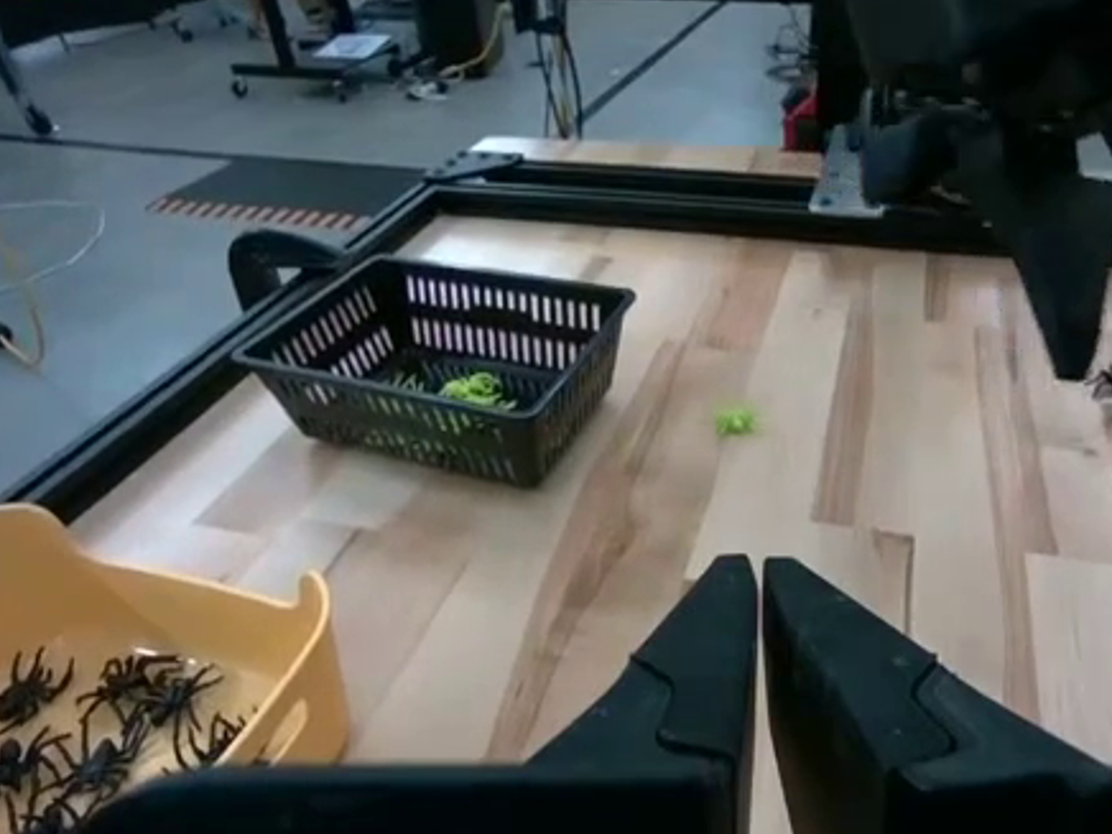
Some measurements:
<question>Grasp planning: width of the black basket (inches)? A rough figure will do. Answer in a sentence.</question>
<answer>I'd estimate 6 in.</answer>
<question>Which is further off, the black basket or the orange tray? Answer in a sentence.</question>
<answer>My answer is the black basket.</answer>
